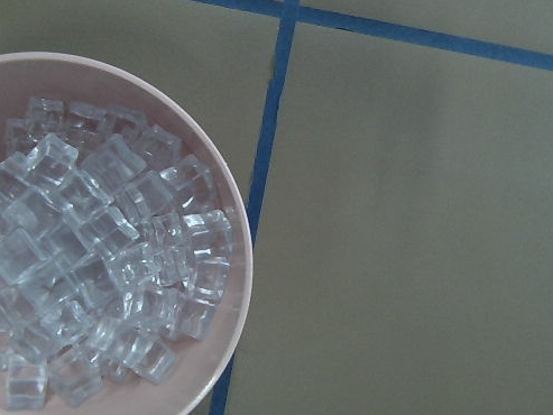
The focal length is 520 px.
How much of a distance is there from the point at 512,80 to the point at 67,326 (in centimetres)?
31.9

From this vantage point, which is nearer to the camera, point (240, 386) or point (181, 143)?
point (181, 143)

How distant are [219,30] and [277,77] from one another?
0.158 ft

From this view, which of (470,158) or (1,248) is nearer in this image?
(1,248)

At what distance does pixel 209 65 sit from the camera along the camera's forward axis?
33.9cm

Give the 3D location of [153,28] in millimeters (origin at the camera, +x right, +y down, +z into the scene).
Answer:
(-80, -116, 336)

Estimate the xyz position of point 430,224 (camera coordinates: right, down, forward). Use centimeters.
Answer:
(10.3, 1.2, 35.2)

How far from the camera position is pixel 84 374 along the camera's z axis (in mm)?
298

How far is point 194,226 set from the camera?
29.2cm

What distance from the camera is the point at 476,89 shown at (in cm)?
35.0

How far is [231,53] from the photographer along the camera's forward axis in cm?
34.0

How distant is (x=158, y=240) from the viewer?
290 mm

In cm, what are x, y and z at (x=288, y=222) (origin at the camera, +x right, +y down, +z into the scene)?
(0.8, 1.0, 34.6)

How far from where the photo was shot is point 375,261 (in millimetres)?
351

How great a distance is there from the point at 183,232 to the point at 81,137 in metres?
0.080

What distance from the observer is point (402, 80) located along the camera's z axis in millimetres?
347

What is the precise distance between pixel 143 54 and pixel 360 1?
0.477 feet

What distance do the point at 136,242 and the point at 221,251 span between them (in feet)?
0.158

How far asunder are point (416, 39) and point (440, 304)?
0.581ft

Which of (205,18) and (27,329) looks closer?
(27,329)

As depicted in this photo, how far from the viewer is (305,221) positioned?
1.137 feet
